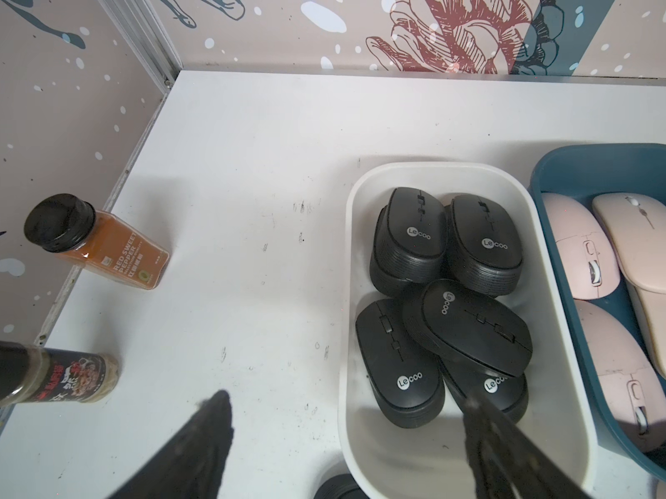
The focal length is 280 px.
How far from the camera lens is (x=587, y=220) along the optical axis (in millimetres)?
253

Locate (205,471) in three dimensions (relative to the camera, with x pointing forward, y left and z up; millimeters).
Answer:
(81, 36, -58)

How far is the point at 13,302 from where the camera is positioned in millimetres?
326

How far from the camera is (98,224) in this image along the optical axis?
0.24 meters

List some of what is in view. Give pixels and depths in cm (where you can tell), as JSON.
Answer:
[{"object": "white box", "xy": [349, 259], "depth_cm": 22.9}, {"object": "white bin", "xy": [349, 302]}]

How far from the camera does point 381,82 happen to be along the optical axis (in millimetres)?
400

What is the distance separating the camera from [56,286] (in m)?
0.36

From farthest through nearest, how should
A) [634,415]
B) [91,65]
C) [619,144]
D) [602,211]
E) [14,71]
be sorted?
[91,65] > [14,71] > [602,211] > [619,144] > [634,415]

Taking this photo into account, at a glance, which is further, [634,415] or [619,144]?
[619,144]

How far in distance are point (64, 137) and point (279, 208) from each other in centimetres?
28.1

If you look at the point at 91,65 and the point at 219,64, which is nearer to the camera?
the point at 91,65

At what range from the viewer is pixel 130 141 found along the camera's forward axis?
0.45 meters

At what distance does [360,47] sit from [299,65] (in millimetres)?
102

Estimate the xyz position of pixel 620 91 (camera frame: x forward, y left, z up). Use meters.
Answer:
(0.355, -0.386, 0.199)

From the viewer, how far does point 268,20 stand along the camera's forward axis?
40.7cm

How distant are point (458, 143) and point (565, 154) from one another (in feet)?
0.39

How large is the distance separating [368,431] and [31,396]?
252mm

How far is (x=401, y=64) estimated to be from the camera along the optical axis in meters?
0.43
